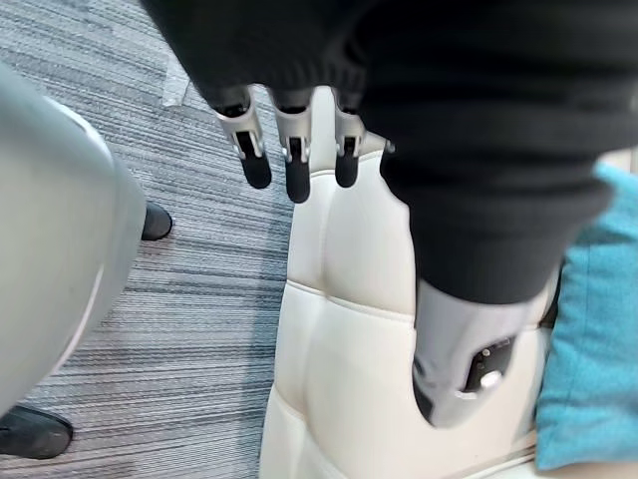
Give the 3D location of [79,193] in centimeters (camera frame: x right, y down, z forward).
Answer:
(-13.0, -2.8, 15.8)

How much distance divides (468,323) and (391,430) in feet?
1.042

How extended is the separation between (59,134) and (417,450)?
39.3cm

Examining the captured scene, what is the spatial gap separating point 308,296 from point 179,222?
0.931 ft

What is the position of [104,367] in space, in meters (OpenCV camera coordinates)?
(-0.375, 0.203, 0.505)

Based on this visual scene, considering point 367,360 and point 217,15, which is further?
point 367,360

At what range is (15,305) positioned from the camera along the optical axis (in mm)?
126

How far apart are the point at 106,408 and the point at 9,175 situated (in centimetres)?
55.1

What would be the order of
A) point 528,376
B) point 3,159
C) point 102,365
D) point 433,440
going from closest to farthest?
point 3,159, point 433,440, point 528,376, point 102,365

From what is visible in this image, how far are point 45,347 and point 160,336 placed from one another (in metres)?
0.435

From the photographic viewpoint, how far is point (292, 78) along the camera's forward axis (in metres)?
0.073

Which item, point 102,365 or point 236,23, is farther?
point 102,365

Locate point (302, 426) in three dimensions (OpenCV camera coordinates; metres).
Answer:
(-0.036, 0.262, 0.438)

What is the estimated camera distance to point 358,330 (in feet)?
1.193

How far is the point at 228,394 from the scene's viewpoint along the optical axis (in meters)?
0.603

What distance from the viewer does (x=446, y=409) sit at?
85mm

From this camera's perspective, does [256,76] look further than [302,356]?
No

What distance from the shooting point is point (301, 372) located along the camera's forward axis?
46.1cm

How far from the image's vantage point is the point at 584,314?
1.283 ft

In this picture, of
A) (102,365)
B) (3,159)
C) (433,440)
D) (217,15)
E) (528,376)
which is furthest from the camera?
(102,365)

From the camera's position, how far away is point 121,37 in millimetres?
514

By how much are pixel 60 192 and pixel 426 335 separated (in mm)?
174

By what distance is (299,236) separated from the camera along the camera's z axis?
0.536 metres
